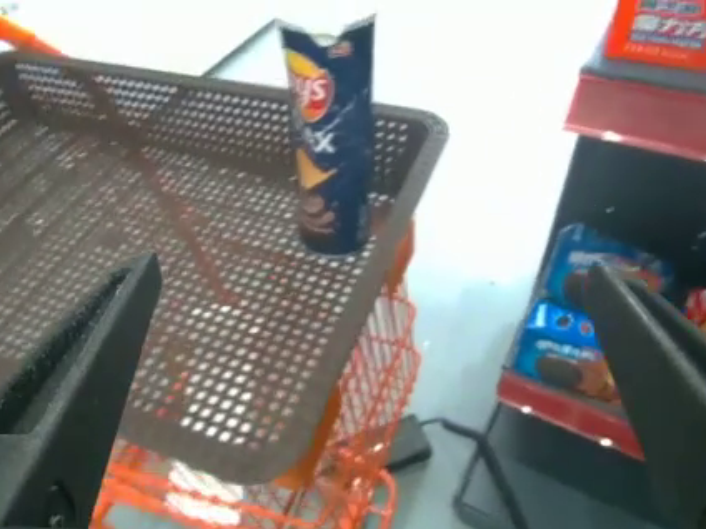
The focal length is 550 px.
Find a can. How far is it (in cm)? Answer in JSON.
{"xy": [325, 59], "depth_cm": 32.5}
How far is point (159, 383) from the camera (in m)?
0.377
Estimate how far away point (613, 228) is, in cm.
65.0
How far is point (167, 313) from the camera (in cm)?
42.3
